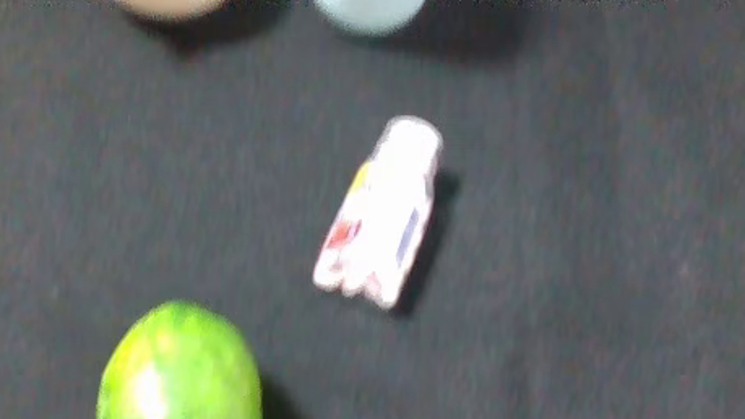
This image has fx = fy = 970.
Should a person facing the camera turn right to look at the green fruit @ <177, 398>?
yes
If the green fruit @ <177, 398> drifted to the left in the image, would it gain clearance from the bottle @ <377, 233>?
yes
